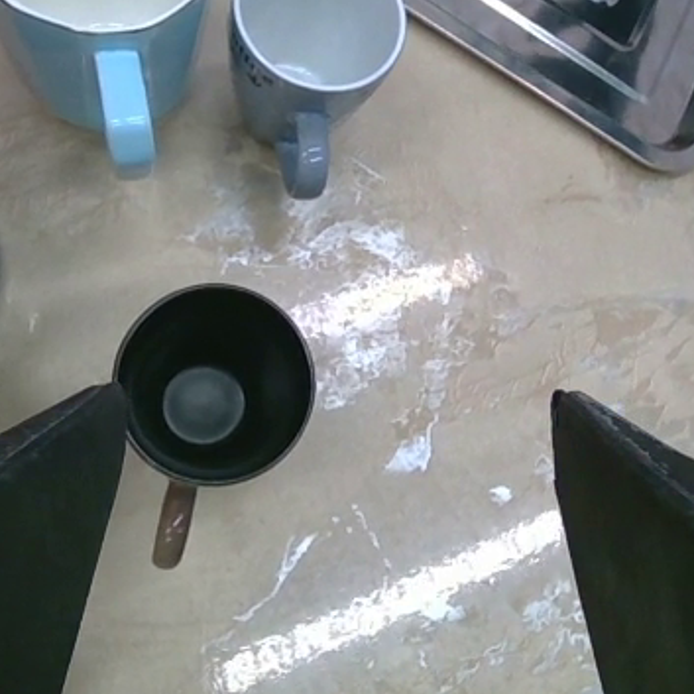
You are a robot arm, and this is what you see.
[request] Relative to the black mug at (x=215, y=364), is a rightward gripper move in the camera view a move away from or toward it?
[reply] Away from.
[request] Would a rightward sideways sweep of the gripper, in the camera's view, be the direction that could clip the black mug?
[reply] No.
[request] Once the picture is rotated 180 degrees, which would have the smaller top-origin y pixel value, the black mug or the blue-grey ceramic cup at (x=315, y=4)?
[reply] The black mug.
